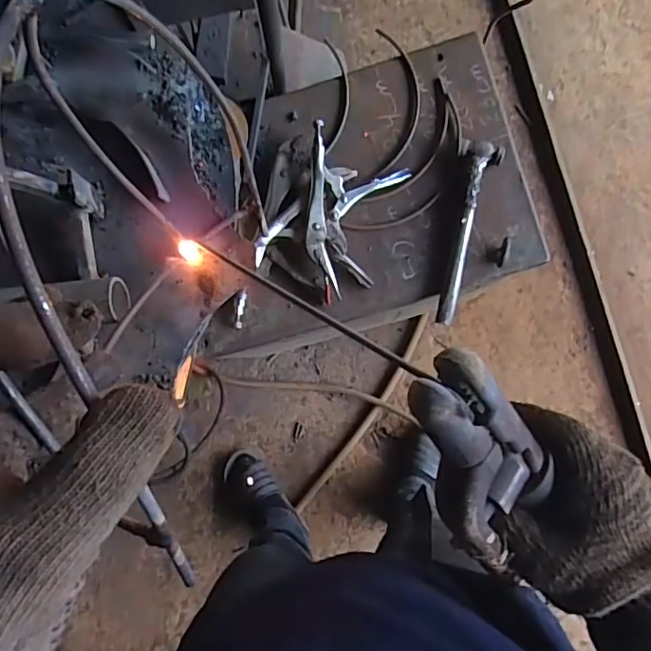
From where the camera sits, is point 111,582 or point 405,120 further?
point 111,582

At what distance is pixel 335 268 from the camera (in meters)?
0.712

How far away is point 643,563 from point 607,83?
4.425 ft

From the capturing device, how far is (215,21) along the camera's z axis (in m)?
1.067

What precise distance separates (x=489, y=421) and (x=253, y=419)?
40.23 inches

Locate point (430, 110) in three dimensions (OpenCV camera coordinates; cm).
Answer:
(14.1, -29.0, 74.0)

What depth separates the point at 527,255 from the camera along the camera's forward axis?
27.77 inches

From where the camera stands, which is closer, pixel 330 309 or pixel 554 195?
pixel 330 309

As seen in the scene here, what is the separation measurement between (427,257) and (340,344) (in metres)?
0.552

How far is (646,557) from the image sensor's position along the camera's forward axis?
0.301 m

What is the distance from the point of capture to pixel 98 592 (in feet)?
3.972

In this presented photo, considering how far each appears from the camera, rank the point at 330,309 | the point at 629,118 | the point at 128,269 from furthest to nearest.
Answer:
the point at 629,118 > the point at 330,309 > the point at 128,269

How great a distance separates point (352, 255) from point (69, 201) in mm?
406

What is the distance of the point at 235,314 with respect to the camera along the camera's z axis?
0.723 meters

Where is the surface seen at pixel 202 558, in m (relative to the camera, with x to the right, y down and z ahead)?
(-0.273, 0.518, 1.219)

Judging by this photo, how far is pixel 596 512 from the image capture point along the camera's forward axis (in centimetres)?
30.2

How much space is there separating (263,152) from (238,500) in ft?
2.544

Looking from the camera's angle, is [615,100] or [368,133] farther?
[615,100]

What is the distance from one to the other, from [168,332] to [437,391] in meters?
0.232

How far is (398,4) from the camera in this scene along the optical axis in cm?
135.6

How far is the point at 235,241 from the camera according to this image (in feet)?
1.338

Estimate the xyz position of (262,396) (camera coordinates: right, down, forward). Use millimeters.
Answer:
(-144, 161, 1248)

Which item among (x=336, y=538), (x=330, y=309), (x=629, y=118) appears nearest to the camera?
(x=330, y=309)
